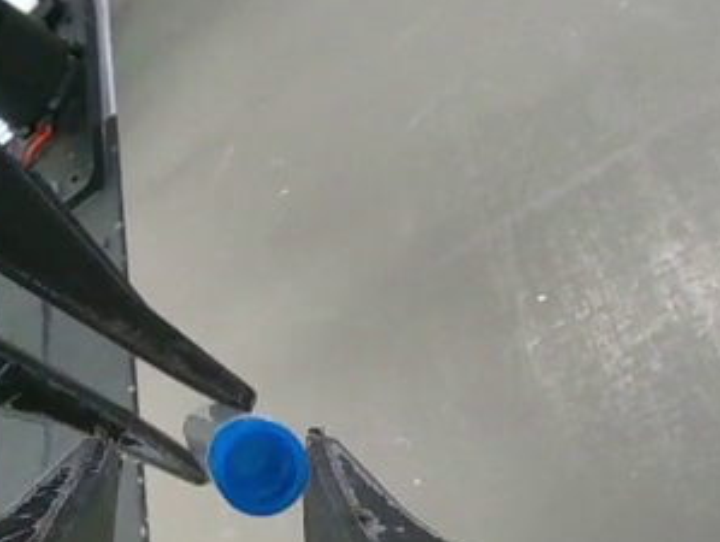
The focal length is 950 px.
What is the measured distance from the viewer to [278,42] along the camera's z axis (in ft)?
1.52

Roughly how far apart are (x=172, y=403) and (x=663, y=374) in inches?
8.38

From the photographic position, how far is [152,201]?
48.0 cm

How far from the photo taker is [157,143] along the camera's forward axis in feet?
1.64

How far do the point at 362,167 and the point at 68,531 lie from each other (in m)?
0.31

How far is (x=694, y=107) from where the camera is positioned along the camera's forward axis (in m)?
0.31

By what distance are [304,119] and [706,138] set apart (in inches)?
7.14

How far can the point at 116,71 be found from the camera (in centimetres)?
55.6

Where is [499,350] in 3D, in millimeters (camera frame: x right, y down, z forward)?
(45, 27, 320)

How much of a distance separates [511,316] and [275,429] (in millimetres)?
205

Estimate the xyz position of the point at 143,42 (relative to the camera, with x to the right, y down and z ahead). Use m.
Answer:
(-0.127, -0.134, 0.550)

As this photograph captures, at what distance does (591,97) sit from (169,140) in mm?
234

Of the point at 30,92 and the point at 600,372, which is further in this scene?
the point at 30,92

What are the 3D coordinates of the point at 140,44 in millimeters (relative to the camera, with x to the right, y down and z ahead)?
(-129, -133, 551)

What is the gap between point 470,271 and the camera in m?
0.34

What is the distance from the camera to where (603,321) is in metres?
0.30

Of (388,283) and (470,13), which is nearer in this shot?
(388,283)

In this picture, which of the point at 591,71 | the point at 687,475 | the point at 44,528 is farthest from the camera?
the point at 591,71

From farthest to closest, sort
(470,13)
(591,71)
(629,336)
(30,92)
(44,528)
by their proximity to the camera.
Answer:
1. (30,92)
2. (470,13)
3. (591,71)
4. (629,336)
5. (44,528)

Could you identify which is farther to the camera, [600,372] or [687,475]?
[600,372]

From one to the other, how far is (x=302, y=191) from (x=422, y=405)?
0.407 ft

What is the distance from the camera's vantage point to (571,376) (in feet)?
0.99

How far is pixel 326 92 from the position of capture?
0.43 meters
